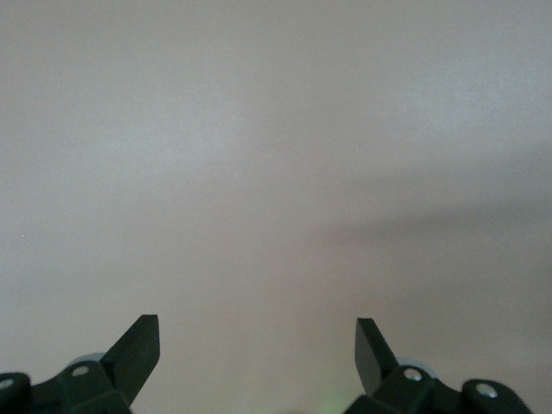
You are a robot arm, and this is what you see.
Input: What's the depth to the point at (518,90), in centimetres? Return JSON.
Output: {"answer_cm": 57}
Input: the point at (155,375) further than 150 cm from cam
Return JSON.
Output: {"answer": false}
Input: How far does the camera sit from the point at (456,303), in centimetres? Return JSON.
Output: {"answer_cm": 63}
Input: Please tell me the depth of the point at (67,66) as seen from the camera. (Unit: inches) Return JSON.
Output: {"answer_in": 23}
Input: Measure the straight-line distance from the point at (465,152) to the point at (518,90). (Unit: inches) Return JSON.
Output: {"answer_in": 5}
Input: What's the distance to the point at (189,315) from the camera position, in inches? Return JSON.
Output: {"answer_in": 26}
